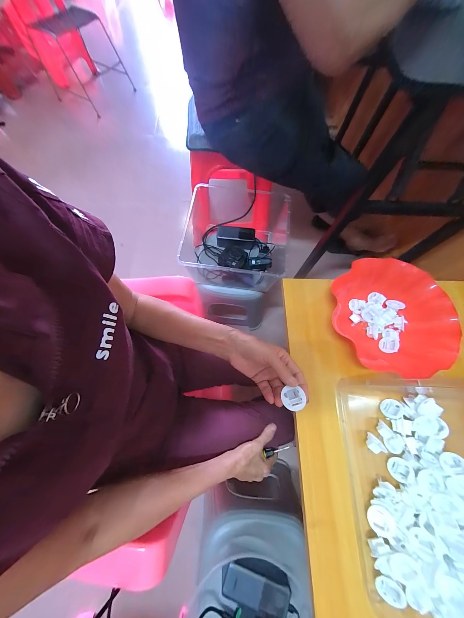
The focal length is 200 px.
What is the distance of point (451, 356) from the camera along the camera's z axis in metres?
0.330

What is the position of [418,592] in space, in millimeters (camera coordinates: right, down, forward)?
(238, 362, 255)

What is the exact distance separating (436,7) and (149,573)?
112.3 centimetres

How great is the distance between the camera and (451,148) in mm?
454

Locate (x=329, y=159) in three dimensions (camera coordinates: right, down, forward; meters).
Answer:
(0.372, -0.569, 0.760)

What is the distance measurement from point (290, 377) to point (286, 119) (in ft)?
2.362

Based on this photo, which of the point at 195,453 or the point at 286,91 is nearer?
the point at 195,453

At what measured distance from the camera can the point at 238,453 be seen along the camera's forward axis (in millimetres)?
377

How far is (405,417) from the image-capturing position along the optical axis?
342mm

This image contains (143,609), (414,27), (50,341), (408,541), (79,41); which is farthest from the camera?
(79,41)

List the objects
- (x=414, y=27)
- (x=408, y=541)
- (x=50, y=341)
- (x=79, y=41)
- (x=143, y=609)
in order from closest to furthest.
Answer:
(x=50, y=341) → (x=408, y=541) → (x=414, y=27) → (x=143, y=609) → (x=79, y=41)

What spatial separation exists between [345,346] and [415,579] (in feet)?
1.018

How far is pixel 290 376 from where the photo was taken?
0.910 feet

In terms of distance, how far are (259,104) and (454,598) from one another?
3.173 ft

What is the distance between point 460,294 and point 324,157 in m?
0.644

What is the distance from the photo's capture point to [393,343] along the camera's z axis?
1.280ft

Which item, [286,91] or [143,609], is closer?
[286,91]

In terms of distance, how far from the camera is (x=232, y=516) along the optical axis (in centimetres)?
47.7

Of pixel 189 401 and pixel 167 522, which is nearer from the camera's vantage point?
pixel 167 522

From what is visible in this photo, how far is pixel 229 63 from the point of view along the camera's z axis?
43.1cm

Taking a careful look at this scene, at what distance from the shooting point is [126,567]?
0.287m

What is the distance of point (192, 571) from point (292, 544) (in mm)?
451

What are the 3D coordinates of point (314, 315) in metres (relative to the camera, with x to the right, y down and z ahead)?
(0.177, 0.014, 0.427)
